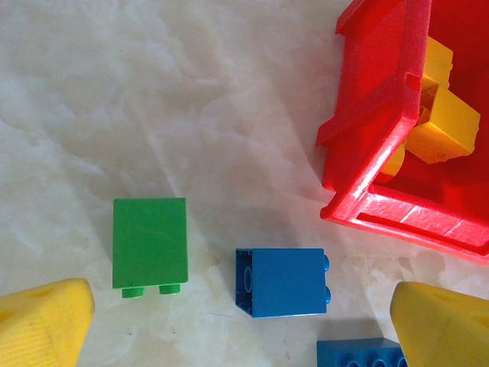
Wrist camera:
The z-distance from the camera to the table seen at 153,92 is 0.18 meters.
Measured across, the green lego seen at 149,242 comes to 0.03 meters.
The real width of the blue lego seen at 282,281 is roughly 0.03 meters.
